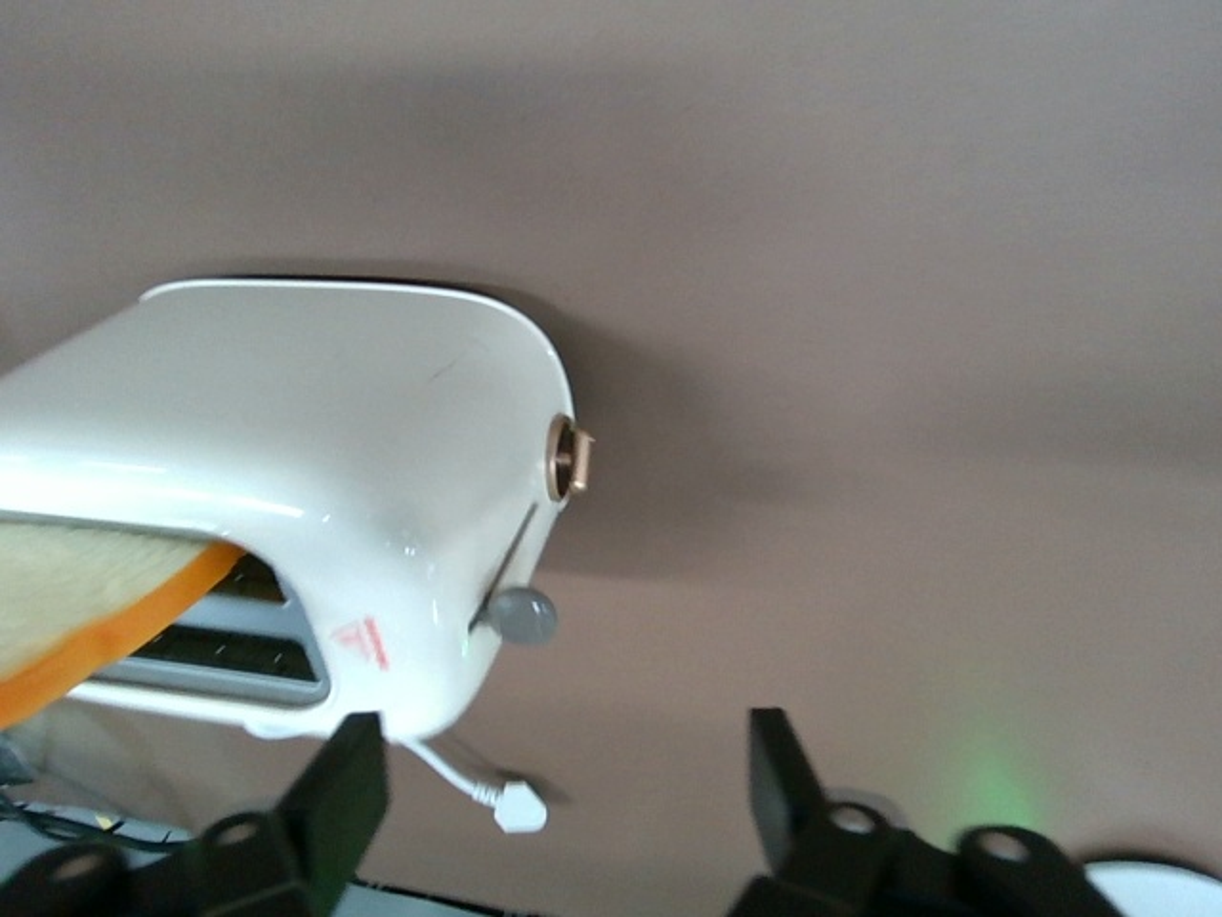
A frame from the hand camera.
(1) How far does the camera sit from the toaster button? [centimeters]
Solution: around 25.0 centimetres
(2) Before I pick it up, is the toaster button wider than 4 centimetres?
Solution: nope
